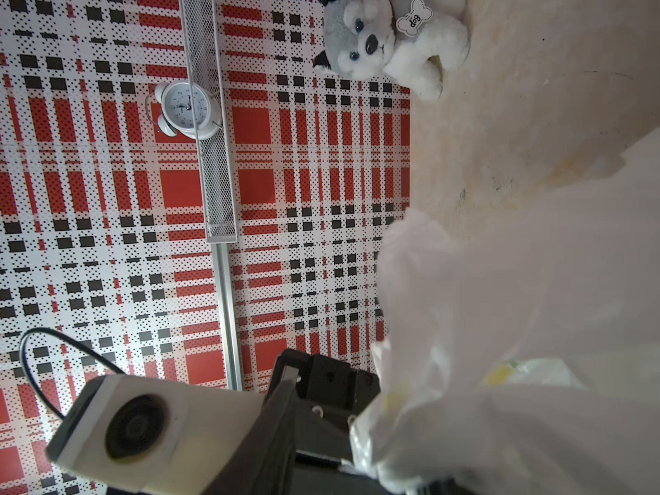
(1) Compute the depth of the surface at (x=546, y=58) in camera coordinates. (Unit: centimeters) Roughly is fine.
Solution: 30
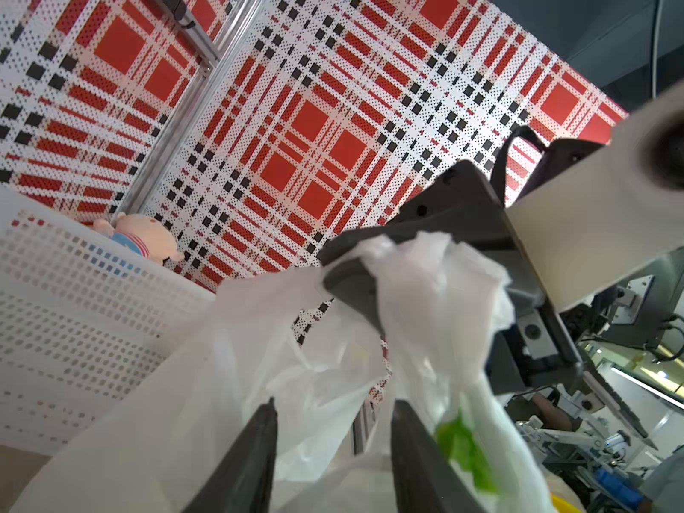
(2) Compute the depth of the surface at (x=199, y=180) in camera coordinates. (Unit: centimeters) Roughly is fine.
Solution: 72
